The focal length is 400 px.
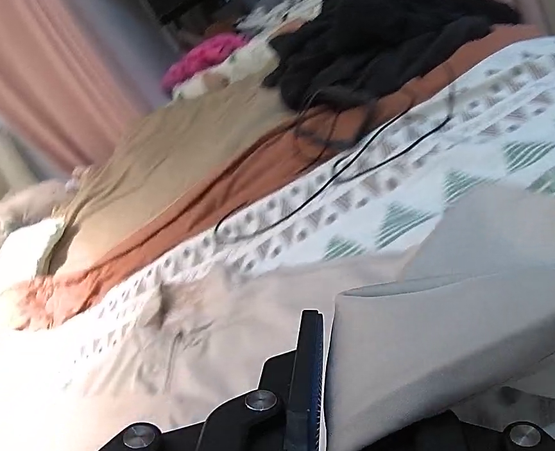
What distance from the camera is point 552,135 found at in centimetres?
36.7

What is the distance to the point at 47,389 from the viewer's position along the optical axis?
2.149 ft

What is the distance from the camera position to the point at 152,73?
1692mm

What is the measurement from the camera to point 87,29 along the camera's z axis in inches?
52.76

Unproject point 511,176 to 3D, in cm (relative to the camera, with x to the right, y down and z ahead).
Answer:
(23.2, -5.1, 36.3)

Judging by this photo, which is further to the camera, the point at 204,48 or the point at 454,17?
the point at 204,48

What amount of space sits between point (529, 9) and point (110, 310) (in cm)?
150.0

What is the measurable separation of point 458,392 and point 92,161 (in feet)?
5.962

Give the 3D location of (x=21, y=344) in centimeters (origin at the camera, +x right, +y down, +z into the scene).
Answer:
(-64.9, 28.6, 84.9)

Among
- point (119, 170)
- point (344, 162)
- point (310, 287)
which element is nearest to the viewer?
point (310, 287)

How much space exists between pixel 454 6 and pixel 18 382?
1.272m

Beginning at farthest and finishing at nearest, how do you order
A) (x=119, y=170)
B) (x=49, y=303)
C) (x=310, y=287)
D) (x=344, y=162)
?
(x=119, y=170) → (x=49, y=303) → (x=344, y=162) → (x=310, y=287)

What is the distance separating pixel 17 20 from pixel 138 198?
3.396 feet

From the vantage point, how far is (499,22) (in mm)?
662

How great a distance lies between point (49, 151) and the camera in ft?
5.300

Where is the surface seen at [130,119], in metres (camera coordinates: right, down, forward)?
(-0.591, -0.413, 1.522)

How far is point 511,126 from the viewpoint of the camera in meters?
0.427

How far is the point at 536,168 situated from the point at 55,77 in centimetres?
168.6

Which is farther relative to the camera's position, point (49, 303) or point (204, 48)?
point (204, 48)

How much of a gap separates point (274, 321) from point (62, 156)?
1.589 meters

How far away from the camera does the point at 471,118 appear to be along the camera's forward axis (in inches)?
19.46

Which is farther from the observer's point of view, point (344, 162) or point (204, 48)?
point (204, 48)

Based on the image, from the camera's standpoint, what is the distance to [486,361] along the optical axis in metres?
0.071
